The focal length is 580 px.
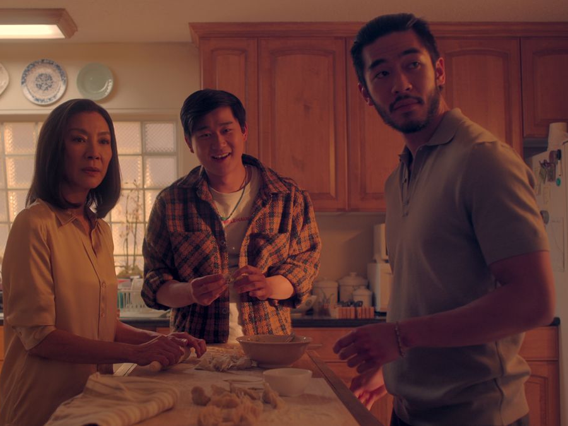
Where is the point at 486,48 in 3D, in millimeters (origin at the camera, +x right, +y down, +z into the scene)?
(1191, -965, 3469)

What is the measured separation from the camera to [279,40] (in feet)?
11.1

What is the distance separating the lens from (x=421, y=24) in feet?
4.22

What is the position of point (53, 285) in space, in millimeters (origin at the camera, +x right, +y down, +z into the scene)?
(-534, 169, 1319)

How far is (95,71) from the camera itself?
3657 millimetres

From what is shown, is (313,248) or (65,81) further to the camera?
(65,81)

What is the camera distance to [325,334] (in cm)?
306

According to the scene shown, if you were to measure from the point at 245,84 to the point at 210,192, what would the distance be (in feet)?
4.81

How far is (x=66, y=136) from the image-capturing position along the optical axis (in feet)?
4.76

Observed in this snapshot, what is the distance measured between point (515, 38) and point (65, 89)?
109 inches

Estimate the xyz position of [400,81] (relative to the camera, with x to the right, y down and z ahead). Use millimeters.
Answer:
(247, -280, 1246)

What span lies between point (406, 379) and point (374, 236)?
2.56 meters

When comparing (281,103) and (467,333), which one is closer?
(467,333)

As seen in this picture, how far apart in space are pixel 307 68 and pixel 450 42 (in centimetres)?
86

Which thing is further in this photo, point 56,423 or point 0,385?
point 0,385

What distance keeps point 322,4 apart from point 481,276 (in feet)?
7.81

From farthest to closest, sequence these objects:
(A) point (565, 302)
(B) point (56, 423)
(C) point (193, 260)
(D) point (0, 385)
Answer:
1. (A) point (565, 302)
2. (C) point (193, 260)
3. (D) point (0, 385)
4. (B) point (56, 423)

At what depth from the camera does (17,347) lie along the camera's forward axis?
1308 mm

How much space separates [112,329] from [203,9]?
2.12m

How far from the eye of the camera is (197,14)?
3195 mm

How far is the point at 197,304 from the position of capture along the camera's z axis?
1.94 metres

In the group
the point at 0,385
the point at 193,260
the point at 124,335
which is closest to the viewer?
the point at 0,385

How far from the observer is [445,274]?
1.11 m
